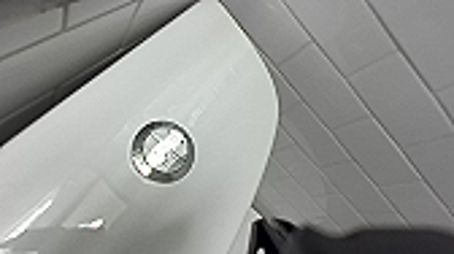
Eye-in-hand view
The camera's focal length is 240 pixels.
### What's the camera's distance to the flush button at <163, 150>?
Estimated at 232 mm.

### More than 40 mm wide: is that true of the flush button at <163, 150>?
yes

